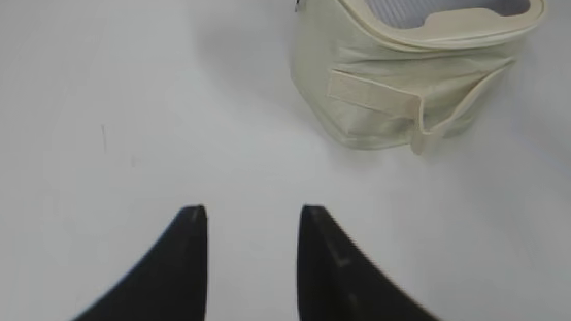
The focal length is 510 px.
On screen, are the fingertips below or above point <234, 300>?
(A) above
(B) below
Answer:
(A) above
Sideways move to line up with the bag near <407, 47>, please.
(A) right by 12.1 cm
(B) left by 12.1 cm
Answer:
(A) right by 12.1 cm
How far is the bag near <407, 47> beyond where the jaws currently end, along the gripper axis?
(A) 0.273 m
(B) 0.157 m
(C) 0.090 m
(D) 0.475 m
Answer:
(A) 0.273 m
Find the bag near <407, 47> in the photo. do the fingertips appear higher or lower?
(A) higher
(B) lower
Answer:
(B) lower
